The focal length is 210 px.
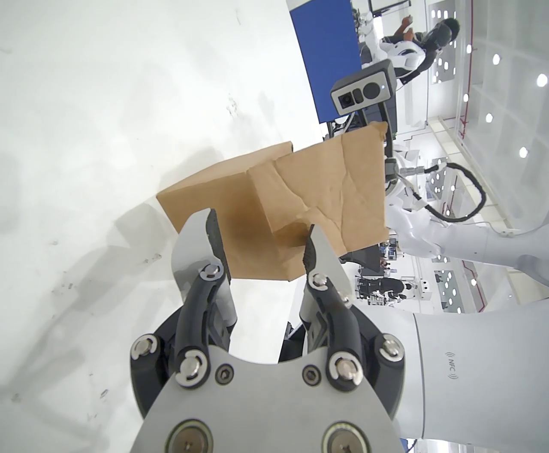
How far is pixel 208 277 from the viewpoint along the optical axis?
0.088 m

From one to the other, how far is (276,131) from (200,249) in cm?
29.5

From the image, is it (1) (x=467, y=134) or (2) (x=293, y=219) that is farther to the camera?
(1) (x=467, y=134)

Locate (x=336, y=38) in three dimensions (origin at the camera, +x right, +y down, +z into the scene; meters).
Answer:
(0.375, -1.044, 1.048)

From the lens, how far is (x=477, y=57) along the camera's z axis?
14.792 feet

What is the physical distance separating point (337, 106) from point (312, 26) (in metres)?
1.257

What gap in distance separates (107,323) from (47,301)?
3.2cm

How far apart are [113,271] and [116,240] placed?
1.8 centimetres

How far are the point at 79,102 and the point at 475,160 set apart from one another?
7.902 metres

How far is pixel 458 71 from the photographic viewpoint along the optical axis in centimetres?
490.7

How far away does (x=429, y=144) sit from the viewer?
230.25 inches

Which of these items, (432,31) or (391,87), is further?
(432,31)

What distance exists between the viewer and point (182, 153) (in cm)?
16.7

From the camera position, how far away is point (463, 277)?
512.2cm

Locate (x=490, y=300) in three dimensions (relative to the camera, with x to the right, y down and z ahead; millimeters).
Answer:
(5269, 1601, 4426)

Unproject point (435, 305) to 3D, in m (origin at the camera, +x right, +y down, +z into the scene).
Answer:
(4.510, 1.972, 5.289)

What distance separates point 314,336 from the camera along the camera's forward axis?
85 millimetres

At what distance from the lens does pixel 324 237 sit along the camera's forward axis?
0.119 m

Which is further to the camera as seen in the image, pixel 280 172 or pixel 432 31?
pixel 432 31

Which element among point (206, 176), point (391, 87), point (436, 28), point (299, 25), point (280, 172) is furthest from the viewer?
point (436, 28)

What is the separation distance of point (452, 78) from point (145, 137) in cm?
820.8

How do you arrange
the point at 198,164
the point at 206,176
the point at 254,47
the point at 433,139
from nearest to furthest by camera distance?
1. the point at 206,176
2. the point at 198,164
3. the point at 254,47
4. the point at 433,139

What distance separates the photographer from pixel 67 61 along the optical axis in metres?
0.099
